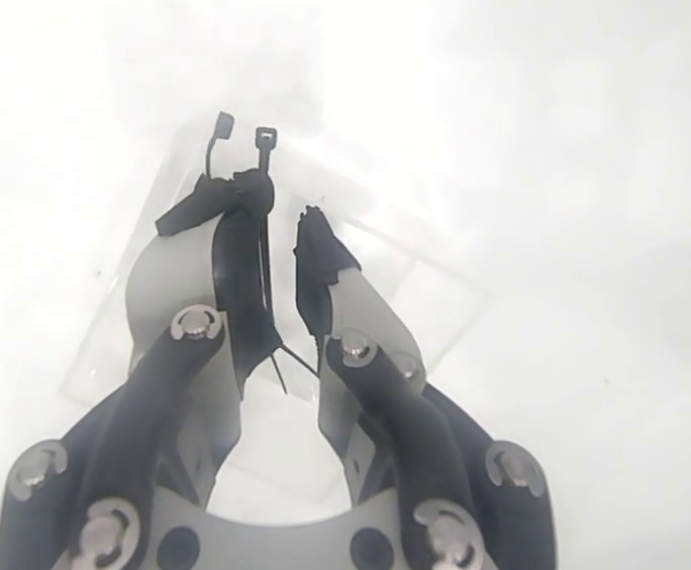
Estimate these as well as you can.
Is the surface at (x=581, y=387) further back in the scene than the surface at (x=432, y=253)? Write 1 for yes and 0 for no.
1
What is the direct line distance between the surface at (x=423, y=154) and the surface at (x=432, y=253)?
About 1.5 inches, straight-line.
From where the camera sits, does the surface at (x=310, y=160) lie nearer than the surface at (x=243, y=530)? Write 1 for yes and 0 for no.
0
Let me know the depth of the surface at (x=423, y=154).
The depth is 6.0 inches.
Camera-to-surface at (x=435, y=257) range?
The camera is 6.8 inches from the surface at (x=435, y=257).
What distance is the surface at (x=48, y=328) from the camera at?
The camera is 6.7 inches from the surface at (x=48, y=328).
